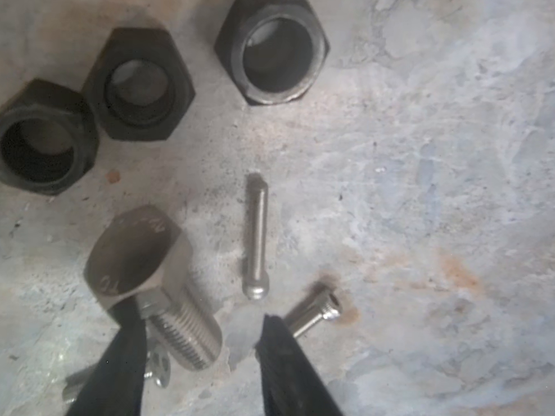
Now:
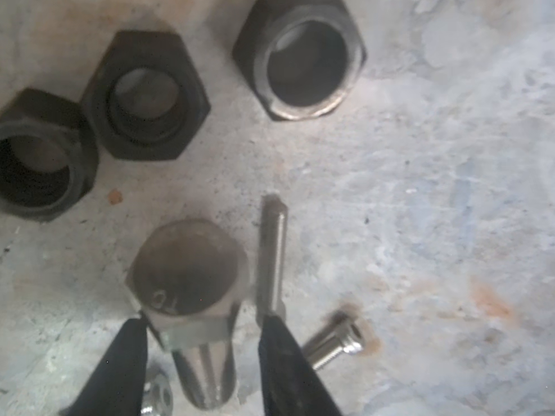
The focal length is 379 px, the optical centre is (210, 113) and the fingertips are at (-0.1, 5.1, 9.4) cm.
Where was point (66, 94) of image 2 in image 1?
[69, 83]
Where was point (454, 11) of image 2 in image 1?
[410, 8]
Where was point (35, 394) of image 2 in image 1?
[42, 360]
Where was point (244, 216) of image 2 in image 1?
[230, 194]
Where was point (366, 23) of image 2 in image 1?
[331, 19]
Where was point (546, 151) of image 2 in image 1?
[501, 133]
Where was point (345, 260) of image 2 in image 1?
[322, 233]
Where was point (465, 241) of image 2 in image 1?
[432, 216]
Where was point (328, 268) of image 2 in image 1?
[307, 242]
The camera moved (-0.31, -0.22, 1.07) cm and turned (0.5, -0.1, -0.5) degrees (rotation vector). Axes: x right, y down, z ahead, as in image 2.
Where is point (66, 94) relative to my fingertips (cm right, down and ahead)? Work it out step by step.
Match in image 1: (69, 83)
Lens distortion: small
With the camera's turn undone = (69, 83) rotated by (-0.5, 0.1, 0.5) degrees = (70, 85)
Parallax in y = 85 - 94 = -9 px, too small to triangulate
Depth ~ 7.6 cm
Right of the camera = (x - centre x) * depth / focal length = (66 - 210) * 7.6 / 379 = -2.9 cm
Down from the camera = (y - centre y) * depth / focal length = (94 - 113) * 7.6 / 379 = -0.4 cm
Offset = (right, down, depth) - fingertips = (-2.9, -0.4, 7.6) - (-0.1, 5.1, 9.4) = (-2.8, -5.5, -1.8) cm
Would closing now pinch that exact spot? no
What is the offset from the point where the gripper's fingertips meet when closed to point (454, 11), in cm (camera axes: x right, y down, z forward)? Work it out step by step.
Match in image 1: (410, 8)
Lens distortion: small
With the camera's turn undone = (410, 8) rotated by (-0.5, 0.1, 0.5) degrees = (411, 13)
Parallax in x = 411 - 454 = -43 px
Pixels from centre = 411 - 210 = 201 px
Depth = (focal length * move right - pixels from centre * move ahead) / parallax = (379 * (-0.31) - 201 * 1.07) / (-43) = (-117.49 - 215.07) / (-43) = -332.56 / (-43) = 7.7 cm
Right of the camera = (x - centre x) * depth / focal length = (454 - 210) * 7.7 / 379 = 5.0 cm
Down from the camera = (y - centre y) * depth / focal length = (11 - 113) * 7.7 / 379 = -2.1 cm
Offset = (right, down, depth) - fingertips = (5.0, -2.1, 7.7) - (-0.1, 5.1, 9.4) = (5.1, -7.2, -1.7) cm
Would closing now pinch that exact spot? no
